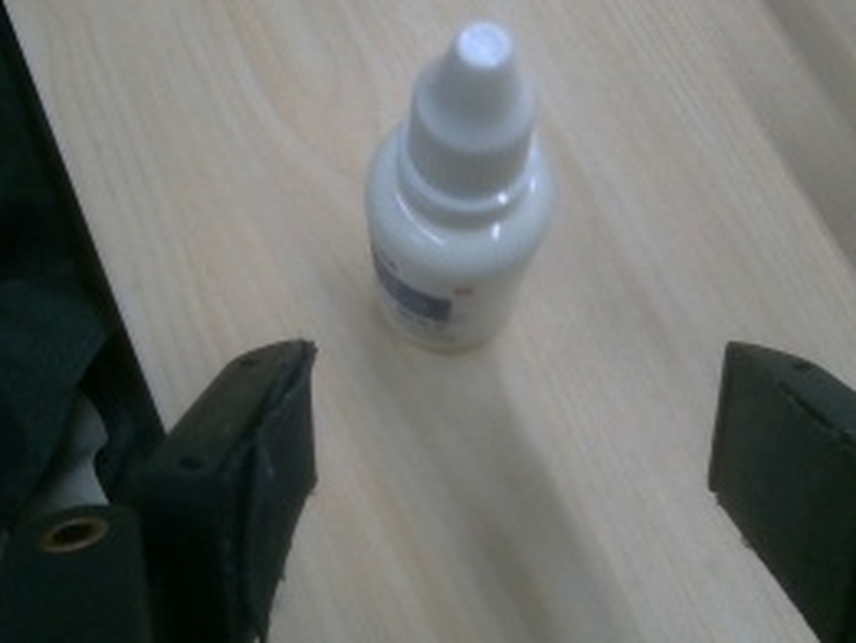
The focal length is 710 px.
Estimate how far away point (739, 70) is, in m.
0.179
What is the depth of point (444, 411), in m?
0.154
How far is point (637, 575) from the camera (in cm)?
14.8
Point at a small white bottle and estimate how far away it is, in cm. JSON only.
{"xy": [460, 185], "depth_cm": 10.3}
